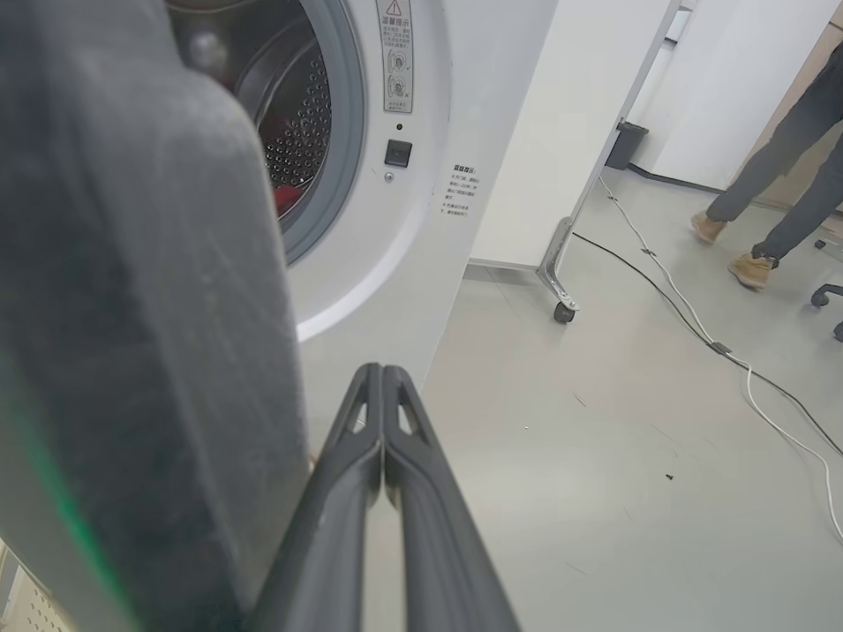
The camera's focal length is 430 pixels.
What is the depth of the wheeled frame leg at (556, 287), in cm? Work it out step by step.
Real size ≈ 24.1 cm
Endpoints: (553, 235), (559, 321)
Size in pixels = √((559 - 553)² + (321 - 235)²) = 86 px
Depth = focal length × real size / size in pixels = 430 × 24.1 / 86 = 120.5 cm
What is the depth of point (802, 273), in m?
2.091
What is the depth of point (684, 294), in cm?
148.5
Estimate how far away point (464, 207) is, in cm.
39.7
